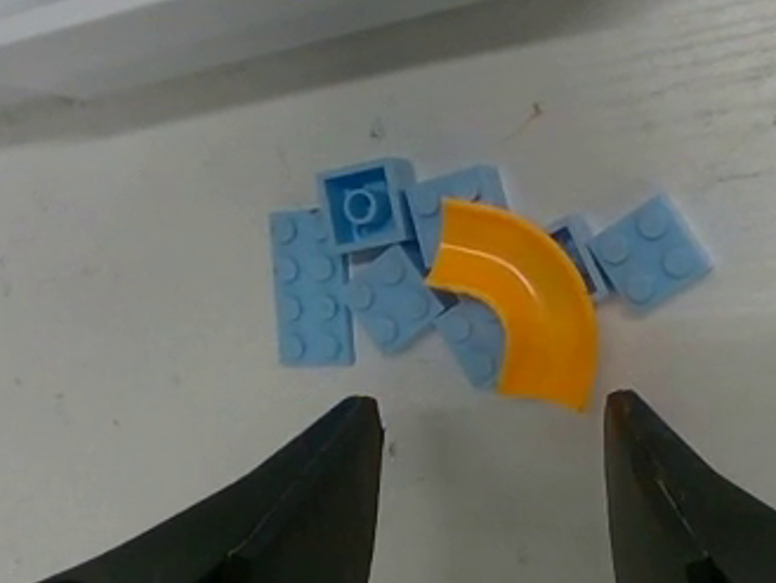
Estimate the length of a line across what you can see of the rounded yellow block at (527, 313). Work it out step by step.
Actual size ≈ 4.2 cm
Edge pixels: (450, 199), (587, 403)
Size in the image = sqrt((587 - 450)^2 + (403 - 199)^2) = 246 px
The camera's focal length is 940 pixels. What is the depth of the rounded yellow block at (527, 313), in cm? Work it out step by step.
Depth = focal length * actual size / size in the image = 940 * 4.2 / 246 = 16.0 cm
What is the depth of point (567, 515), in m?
0.18
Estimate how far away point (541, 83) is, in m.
0.18
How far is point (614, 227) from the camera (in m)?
0.17
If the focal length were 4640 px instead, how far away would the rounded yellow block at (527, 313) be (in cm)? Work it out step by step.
Depth = focal length * actual size / size in the image = 4640 * 4.2 / 246 = 79.2 cm
